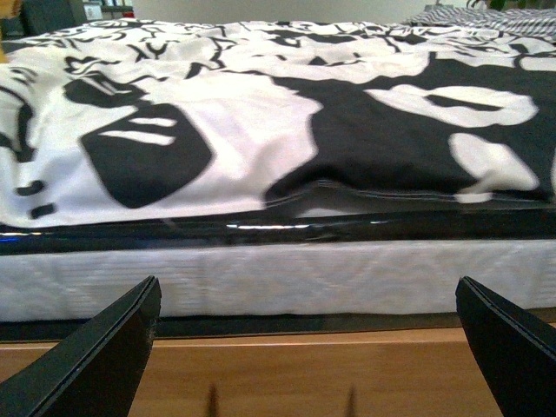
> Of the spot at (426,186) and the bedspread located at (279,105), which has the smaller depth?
the spot at (426,186)
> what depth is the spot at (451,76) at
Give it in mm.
about 331 millimetres
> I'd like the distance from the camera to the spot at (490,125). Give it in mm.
about 228 millimetres
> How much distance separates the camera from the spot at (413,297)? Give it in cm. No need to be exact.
about 21 centimetres
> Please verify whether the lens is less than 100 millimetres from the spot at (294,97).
no
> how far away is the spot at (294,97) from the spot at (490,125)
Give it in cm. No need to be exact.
about 14 centimetres
